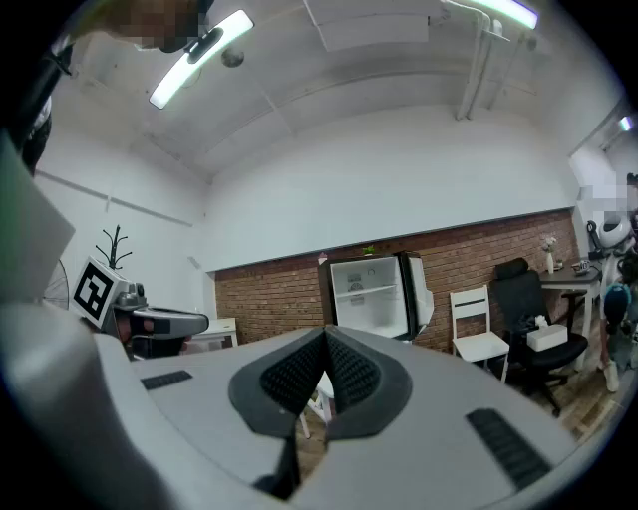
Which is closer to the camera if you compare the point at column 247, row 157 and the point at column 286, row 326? The point at column 286, row 326.
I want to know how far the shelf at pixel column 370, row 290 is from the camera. 0.74 m.
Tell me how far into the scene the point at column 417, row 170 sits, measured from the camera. 1.21 m.
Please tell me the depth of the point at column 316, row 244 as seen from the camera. 1.42 m.
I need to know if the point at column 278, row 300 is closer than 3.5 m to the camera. Yes.
